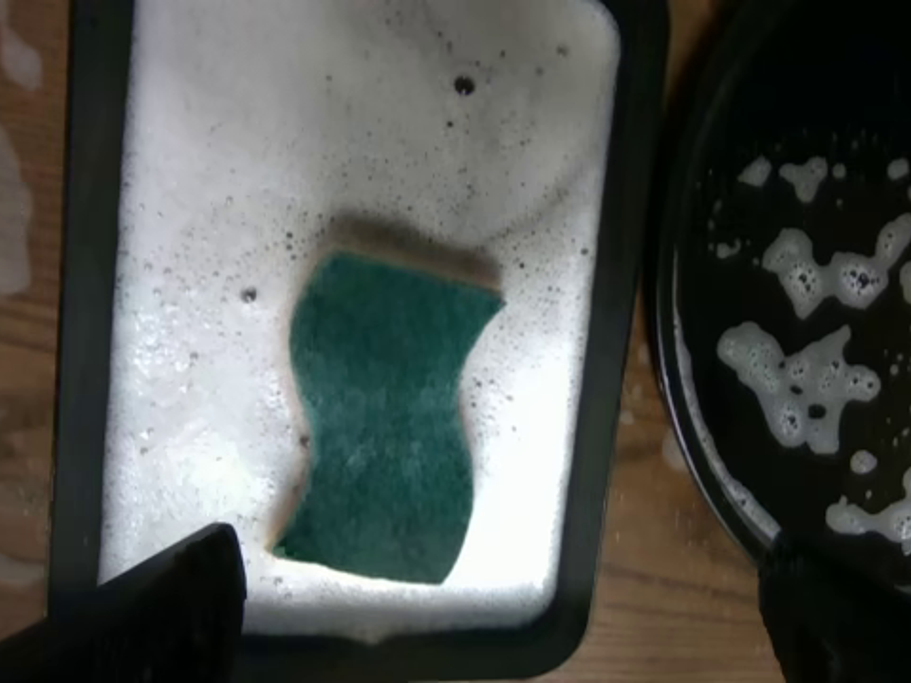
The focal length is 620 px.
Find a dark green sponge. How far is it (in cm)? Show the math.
Pixel: (388, 321)
Edge pixels: (358, 574), (403, 270)
Span in the image = √((403 − 358)² + (574 − 270)²) = 307 px
True span ≈ 11.4 cm
Distance = focal length × true span ÷ span in the image = 620 × 11.4 ÷ 307 = 23.0 cm
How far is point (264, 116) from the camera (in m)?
0.21
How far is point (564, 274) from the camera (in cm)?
24.8
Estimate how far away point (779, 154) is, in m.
0.27
